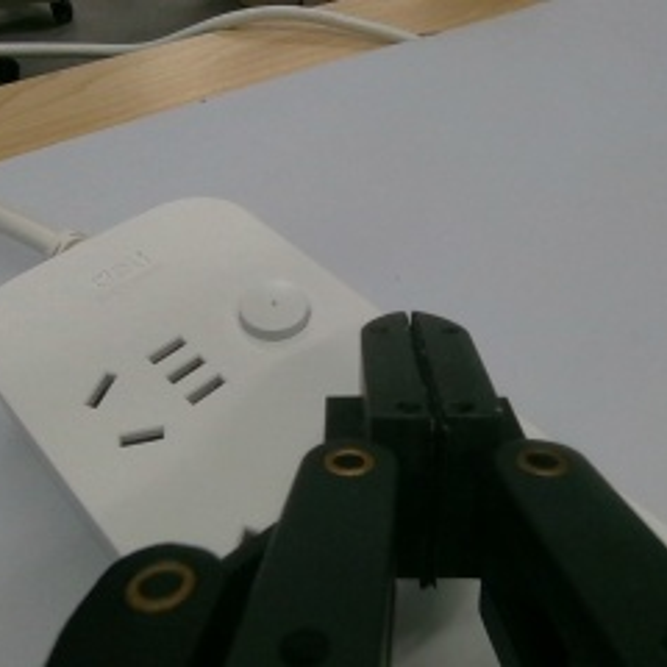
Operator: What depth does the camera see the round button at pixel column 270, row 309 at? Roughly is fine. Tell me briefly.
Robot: Maybe 5in.
